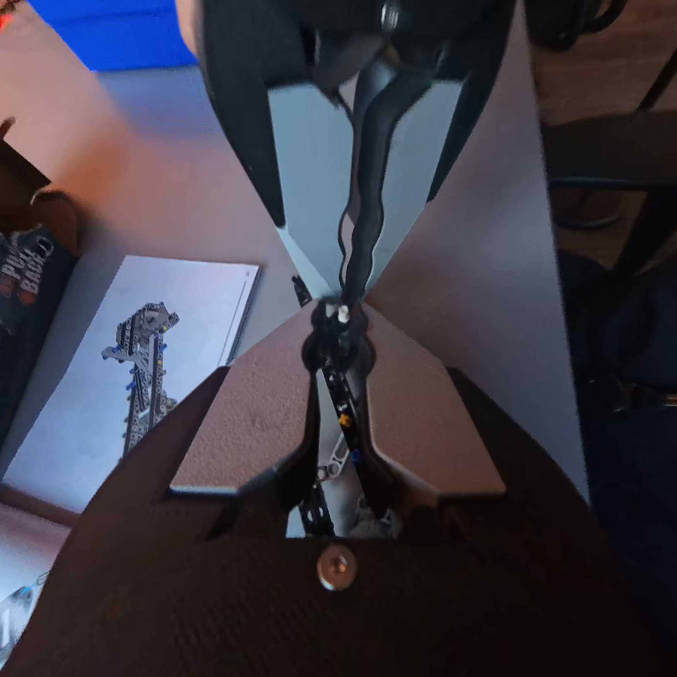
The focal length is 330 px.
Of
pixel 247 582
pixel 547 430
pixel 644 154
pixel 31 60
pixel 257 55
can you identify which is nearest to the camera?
pixel 247 582

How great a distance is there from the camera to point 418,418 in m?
0.079

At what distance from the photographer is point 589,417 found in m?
0.246

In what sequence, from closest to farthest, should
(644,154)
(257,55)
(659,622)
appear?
(257,55), (659,622), (644,154)

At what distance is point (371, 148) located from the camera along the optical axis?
0.115 metres

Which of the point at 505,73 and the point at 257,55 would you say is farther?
the point at 505,73

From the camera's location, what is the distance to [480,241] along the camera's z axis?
9.24 inches

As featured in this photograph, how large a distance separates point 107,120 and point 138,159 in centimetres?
9.1

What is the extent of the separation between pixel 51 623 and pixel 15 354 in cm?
28.1

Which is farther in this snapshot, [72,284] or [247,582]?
[72,284]

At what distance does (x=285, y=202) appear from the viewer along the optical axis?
10.9 cm

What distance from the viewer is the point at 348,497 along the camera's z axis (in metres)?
0.188

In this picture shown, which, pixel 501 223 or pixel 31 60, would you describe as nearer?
pixel 501 223

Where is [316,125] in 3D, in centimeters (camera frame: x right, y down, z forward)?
(-0.6, -6.1, 9.5)

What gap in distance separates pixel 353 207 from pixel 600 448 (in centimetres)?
24.7

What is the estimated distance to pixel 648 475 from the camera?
21.6 centimetres

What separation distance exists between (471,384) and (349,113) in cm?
8.5

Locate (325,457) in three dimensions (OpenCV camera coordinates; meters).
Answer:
(-0.008, 0.070, 0.197)

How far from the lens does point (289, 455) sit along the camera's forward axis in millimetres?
71

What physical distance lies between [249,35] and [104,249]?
28.9 cm

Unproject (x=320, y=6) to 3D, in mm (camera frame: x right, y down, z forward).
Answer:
(-4, -76, 75)

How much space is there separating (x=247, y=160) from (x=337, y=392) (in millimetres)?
94

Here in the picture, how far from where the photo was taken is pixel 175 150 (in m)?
0.332
